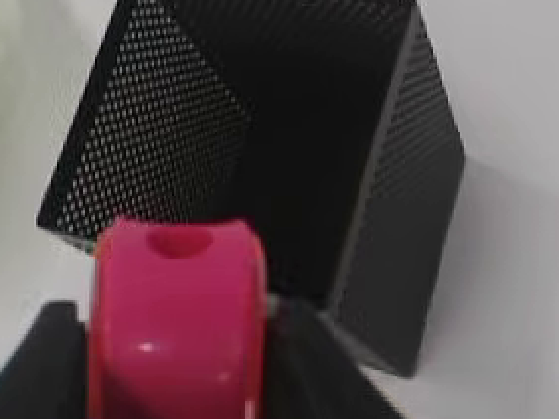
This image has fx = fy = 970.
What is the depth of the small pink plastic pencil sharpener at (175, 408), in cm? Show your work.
Physical span ≈ 1.9 cm
Endpoints: (88, 406), (260, 410)
Span in pixels = √((260 - 88)² + (410 - 406)²) = 172 px
Distance = focal length · physical span / span in pixels = 970 · 1.9 / 172 = 10.7 cm
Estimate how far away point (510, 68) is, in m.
0.30
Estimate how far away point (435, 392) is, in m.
0.28
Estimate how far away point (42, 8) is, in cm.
38.0
